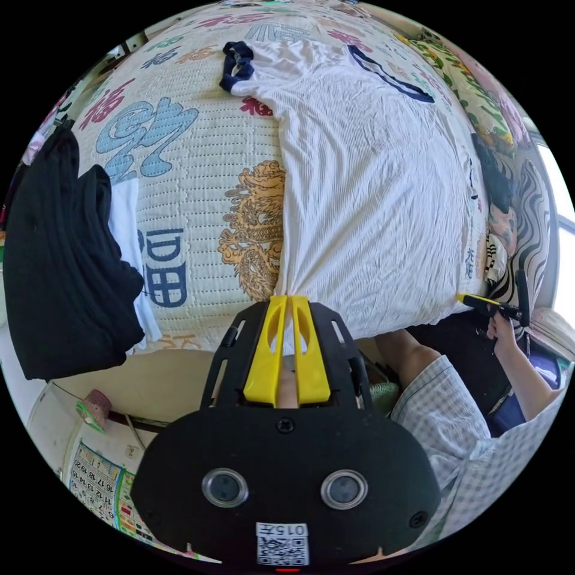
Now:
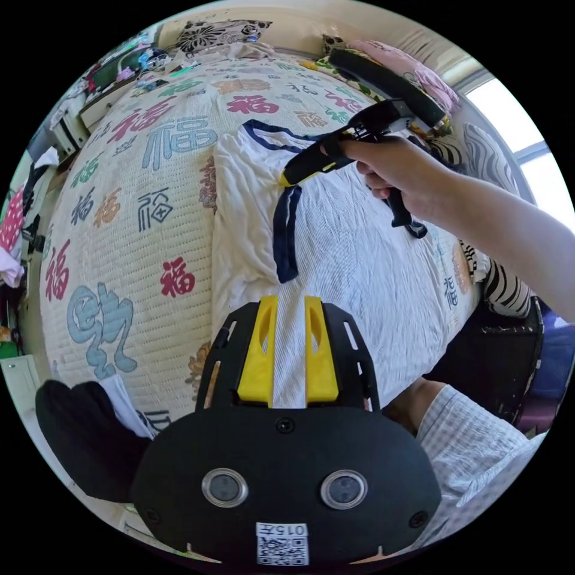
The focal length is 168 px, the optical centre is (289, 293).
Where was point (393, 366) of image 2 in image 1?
[418, 283]
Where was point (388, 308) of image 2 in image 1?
[428, 226]
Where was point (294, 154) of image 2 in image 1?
[383, 81]
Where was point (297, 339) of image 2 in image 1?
[358, 195]
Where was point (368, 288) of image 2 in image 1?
[419, 197]
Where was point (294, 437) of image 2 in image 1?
on the gripper
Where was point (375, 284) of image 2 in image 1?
[424, 199]
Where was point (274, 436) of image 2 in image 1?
on the gripper
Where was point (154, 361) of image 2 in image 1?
[197, 163]
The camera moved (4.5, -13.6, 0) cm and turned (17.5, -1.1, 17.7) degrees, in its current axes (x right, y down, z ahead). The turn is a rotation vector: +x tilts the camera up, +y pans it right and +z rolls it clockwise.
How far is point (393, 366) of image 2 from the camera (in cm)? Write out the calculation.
In image 1: (418, 283)
Lens distortion: too large to triangulate
Estimated depth ~ 24.0 cm
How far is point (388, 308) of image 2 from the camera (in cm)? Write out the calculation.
In image 1: (428, 226)
Lens distortion: too large to triangulate
Estimated depth ~ 24.3 cm
